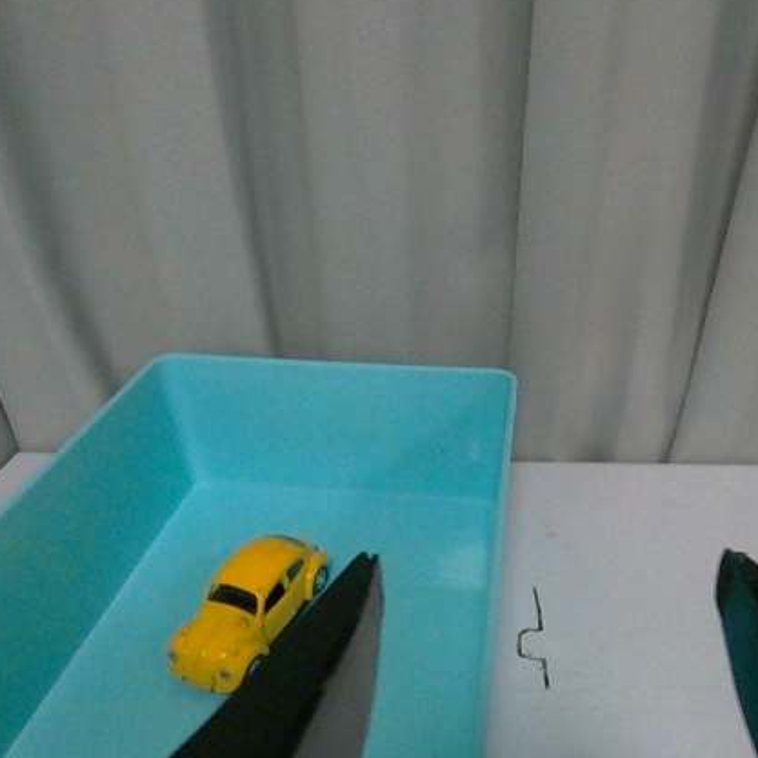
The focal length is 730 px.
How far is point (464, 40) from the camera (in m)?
0.394
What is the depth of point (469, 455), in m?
0.489
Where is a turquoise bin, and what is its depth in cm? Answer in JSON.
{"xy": [39, 702], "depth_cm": 36.2}
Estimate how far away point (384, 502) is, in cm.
50.5
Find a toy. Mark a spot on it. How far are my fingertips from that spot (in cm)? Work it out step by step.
Where the fingertips would meet: at (535, 557), depth ≈ 10.2 cm
Toy: at (273, 575), depth ≈ 39.2 cm
Ahead = object depth − fingertip depth = 39.2 − 10.2 = 29.0 cm
Right of the fingertips ≈ -11.6 cm
Down from the fingertips ≈ 7.1 cm
Distance = √(ahead² + right² + down²) = √(29.0² + (-11.6)² + 7.1²) = 32.0 cm
